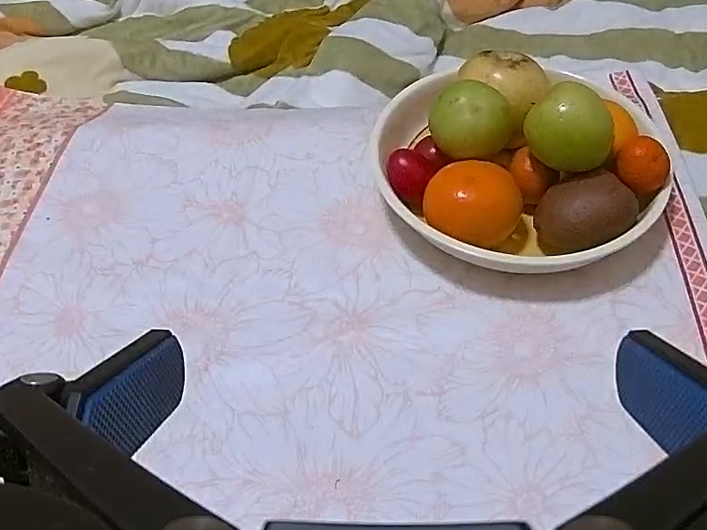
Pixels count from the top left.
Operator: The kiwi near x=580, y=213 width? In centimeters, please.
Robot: ~4.2 cm
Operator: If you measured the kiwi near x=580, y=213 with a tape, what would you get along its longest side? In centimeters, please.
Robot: ~6.4 cm
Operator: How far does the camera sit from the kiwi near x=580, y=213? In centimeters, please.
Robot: ~39.3 cm
